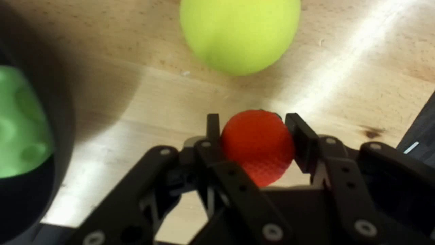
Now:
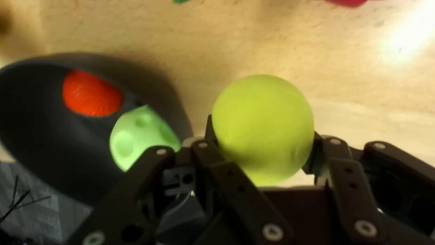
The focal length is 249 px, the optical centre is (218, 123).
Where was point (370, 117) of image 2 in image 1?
hidden
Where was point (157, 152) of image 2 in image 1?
on the gripper
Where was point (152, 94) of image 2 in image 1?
[10, 23]
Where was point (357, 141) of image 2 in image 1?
hidden
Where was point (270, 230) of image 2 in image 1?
on the gripper
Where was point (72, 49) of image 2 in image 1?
out of view
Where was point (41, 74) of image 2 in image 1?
out of view
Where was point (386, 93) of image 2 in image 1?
[312, 91]
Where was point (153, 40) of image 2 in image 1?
out of view
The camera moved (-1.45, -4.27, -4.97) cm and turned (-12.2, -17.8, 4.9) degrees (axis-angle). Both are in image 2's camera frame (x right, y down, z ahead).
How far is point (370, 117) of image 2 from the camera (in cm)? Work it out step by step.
In image 1: hidden, so can't triangulate
Depth ≈ 20.8 cm
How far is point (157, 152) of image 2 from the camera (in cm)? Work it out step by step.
In image 1: it moves with the camera, so can't triangulate
Depth ≈ 11.6 cm
